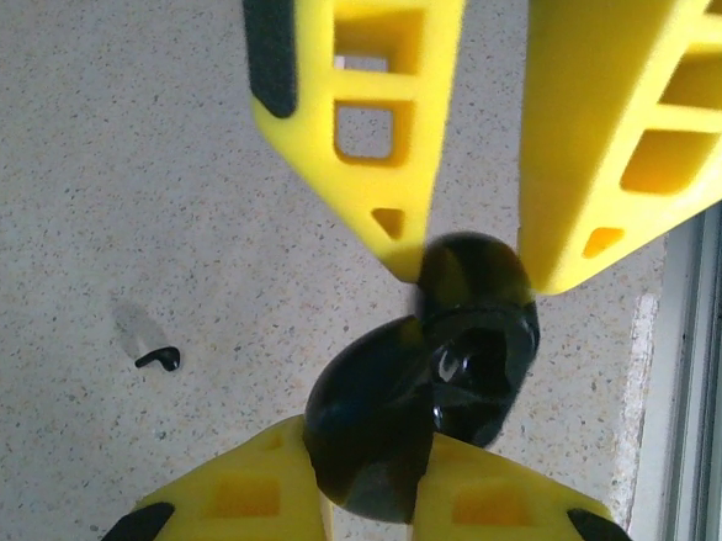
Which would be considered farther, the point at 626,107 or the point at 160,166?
the point at 160,166

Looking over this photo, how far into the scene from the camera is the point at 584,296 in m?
0.308

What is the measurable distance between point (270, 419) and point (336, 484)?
246 millimetres

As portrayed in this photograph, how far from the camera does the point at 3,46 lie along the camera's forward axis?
467mm

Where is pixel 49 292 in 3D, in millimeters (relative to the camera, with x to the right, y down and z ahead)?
(-233, 17, 356)

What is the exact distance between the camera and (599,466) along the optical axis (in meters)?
0.271

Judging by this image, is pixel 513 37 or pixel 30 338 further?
pixel 513 37

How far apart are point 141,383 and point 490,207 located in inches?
10.64

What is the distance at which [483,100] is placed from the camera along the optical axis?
378 mm

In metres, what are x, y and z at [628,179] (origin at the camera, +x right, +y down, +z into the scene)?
(0.041, -0.014, 0.072)

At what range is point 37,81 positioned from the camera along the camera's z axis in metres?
0.443

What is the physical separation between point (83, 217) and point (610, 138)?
0.405 meters

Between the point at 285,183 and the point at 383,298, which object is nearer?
the point at 383,298

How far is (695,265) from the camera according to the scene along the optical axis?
1.019 ft

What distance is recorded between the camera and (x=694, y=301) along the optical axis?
0.301m

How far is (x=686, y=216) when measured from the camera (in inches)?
2.81

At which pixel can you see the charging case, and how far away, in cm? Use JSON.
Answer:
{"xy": [370, 457], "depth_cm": 6.8}

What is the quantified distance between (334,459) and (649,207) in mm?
59
